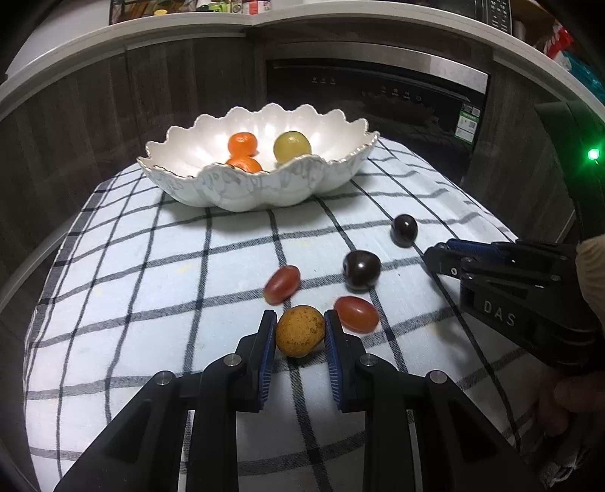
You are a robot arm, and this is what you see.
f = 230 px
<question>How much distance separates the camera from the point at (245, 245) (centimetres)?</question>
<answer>19.3 centimetres</answer>
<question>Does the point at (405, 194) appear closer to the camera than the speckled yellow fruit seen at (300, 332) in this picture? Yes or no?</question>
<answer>no</answer>
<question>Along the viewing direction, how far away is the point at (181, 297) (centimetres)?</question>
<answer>15.3 centimetres</answer>
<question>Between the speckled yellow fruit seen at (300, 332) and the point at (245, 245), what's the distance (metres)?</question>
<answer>0.111 metres</answer>
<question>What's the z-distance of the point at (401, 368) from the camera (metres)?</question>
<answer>0.116 metres</answer>
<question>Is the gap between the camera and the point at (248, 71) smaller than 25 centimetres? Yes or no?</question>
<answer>no</answer>
